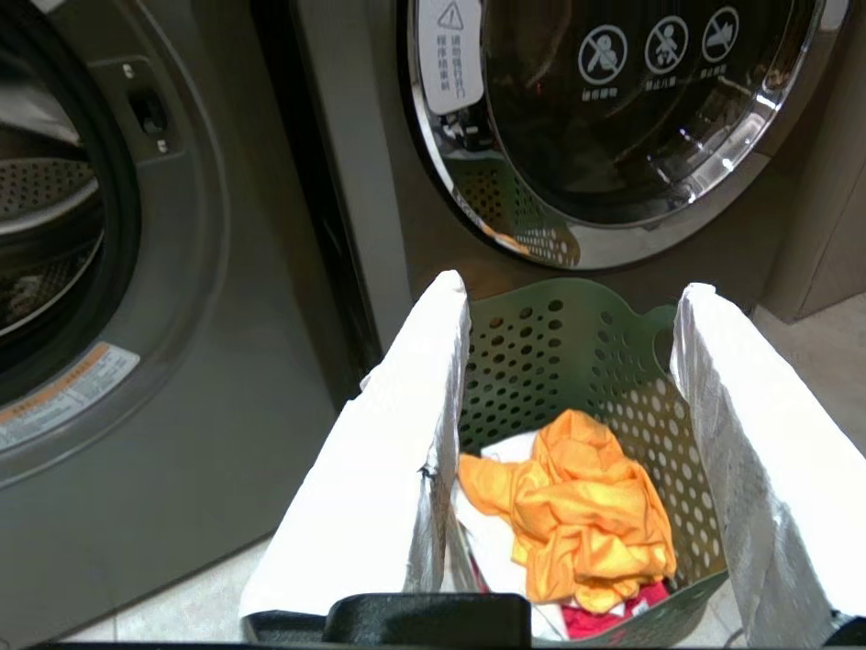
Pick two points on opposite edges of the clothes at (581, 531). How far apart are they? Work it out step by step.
Real span ≈ 20.8 cm
Edge pixels: (533, 442), (620, 601)
Apparent span = √((620 - 533)² + (601 - 442)²) = 181 px
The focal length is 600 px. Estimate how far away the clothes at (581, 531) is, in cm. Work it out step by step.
Distance = focal length × real span / apparent span = 600 × 20.8 / 181 = 69.0 cm
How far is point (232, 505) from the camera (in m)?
0.720
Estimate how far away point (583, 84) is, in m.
0.575
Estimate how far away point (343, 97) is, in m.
0.496
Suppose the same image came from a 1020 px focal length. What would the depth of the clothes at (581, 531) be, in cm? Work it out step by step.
Distance = focal length × real span / apparent span = 1020 × 20.8 / 181 = 117.2 cm
